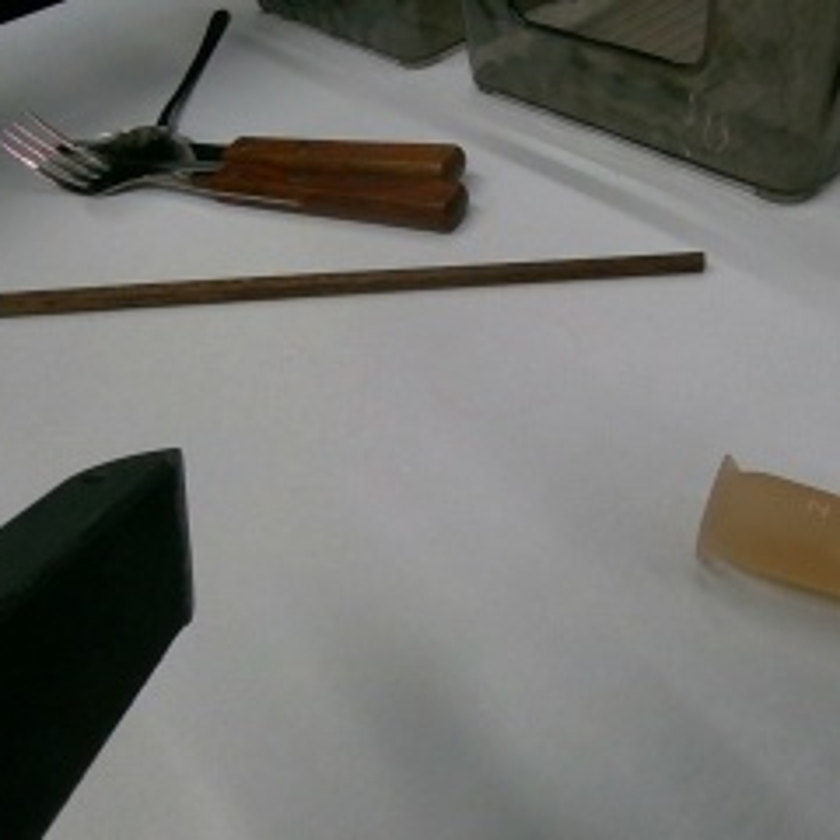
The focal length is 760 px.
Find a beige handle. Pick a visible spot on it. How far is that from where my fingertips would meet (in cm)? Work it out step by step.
Where the fingertips would meet: pixel (525, 464), depth ~ 11.2 cm
Beige handle: pixel (799, 533), depth ~ 13.8 cm
Forward = object depth - fingertip depth = 13.8 - 11.2 = 2.6 cm
Right of the fingertips ~ 5.2 cm
Down from the fingertips ~ 1.4 cm
Total distance = sqrt(forward**2 + right**2 + down**2) = sqrt(2.6**2 + 5.2**2 + 1.4**2) = 6.0 cm
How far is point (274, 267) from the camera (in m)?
0.242
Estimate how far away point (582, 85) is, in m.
0.254
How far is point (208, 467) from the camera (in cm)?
18.9
